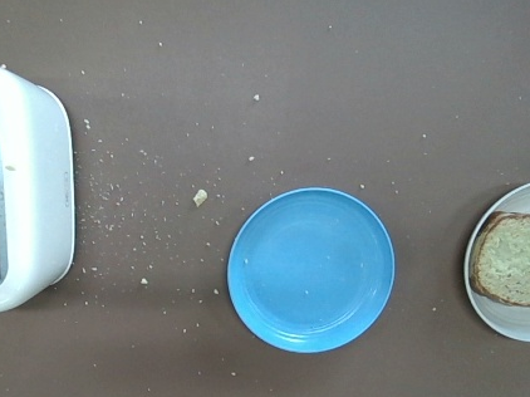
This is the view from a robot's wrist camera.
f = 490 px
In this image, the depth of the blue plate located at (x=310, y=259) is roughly 588 mm.
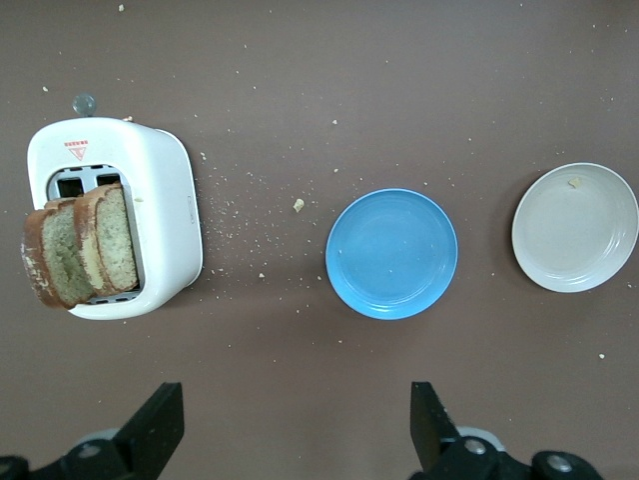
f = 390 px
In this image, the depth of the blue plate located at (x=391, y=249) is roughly 592 mm.
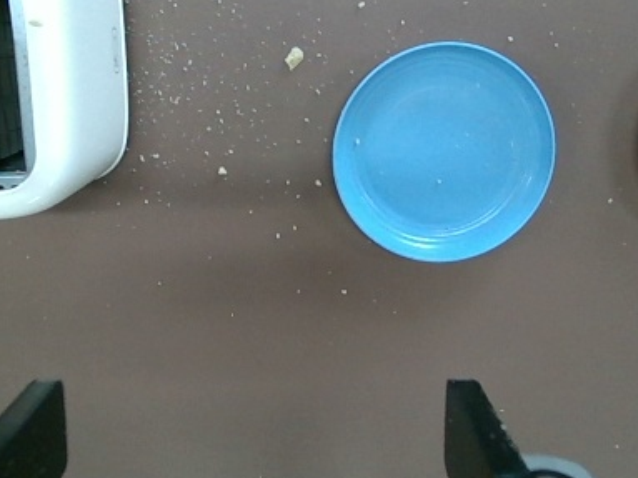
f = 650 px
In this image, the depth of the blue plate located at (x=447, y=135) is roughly 586 mm.
